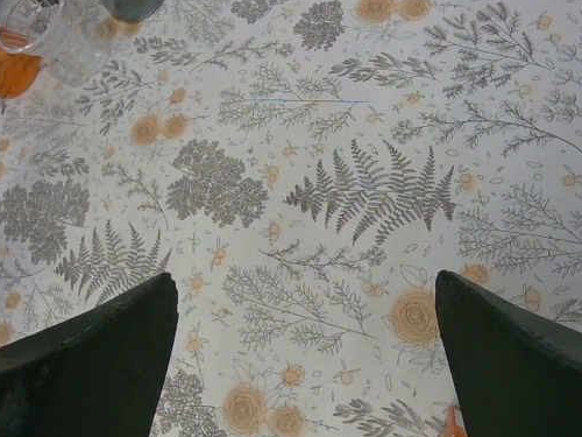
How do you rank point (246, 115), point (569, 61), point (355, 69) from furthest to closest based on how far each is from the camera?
point (246, 115) → point (355, 69) → point (569, 61)

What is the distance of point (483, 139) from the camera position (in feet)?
1.269

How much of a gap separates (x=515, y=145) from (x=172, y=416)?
1.273ft

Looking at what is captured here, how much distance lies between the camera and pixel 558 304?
0.331m

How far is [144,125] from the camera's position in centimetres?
53.7

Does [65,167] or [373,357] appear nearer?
[373,357]

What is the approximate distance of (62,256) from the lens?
0.527 metres

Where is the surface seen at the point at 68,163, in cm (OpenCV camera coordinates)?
(-27.2, -6.7, 56.6)

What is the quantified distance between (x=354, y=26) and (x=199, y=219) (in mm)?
254

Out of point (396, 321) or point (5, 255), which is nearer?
point (396, 321)

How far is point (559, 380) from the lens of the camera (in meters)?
0.073

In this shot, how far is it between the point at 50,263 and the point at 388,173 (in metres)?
0.394

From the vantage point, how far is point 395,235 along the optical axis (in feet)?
1.287

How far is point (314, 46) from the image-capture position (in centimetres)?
48.0

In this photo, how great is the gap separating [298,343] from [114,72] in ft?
1.358

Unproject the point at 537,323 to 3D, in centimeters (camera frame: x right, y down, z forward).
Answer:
(5.3, 2.3, 9.5)

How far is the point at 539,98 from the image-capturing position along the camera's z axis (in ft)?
1.242

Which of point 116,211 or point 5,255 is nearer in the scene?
point 116,211

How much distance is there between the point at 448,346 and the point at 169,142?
440 mm

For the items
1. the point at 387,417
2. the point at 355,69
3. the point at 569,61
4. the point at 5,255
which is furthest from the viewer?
the point at 5,255

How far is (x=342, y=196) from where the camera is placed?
1.379ft

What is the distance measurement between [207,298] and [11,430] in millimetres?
379

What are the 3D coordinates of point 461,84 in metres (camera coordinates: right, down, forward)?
(0.155, -0.121, 0.408)
